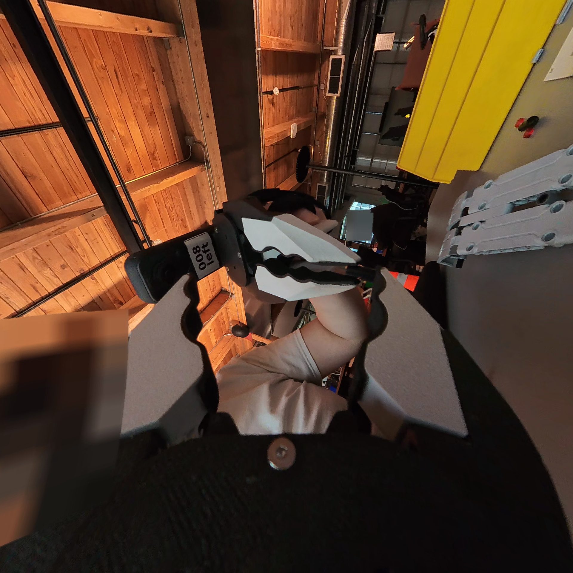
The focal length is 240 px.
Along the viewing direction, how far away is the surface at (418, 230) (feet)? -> Depth: 13.2 feet.
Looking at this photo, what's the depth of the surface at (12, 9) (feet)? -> The depth is 4.5 feet.
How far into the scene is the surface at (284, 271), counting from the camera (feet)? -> Estimated at 0.6 feet.
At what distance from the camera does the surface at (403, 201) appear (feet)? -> Its depth is about 10.7 feet.
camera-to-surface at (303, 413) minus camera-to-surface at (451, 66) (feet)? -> Something like 0.3 feet.
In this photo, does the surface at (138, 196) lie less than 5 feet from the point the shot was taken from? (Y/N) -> N
